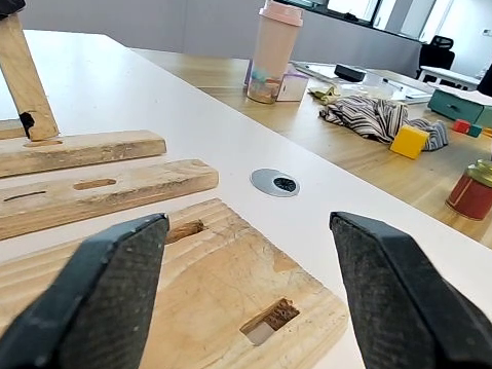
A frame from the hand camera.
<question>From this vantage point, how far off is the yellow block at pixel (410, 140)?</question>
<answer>Approx. 53.4 centimeters</answer>
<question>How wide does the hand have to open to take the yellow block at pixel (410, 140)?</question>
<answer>Approx. 4.9 centimeters</answer>
